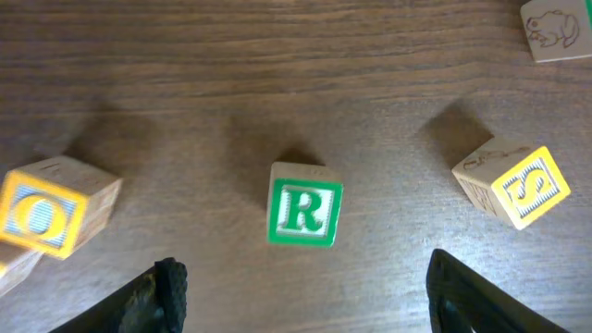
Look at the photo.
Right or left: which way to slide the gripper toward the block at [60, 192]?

left

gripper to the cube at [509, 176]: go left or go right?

right

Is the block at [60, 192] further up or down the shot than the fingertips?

up

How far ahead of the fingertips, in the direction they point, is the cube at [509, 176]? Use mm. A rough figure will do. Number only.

52

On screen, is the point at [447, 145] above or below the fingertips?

above

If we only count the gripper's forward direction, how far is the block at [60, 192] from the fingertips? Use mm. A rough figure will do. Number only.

33

